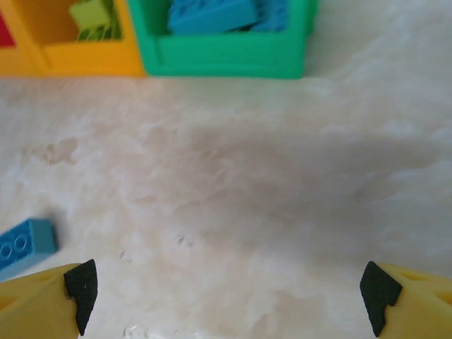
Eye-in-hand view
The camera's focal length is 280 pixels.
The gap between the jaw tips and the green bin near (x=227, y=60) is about 15 cm.
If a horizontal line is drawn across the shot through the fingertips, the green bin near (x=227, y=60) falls above it.
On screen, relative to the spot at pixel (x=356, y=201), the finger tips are lower.
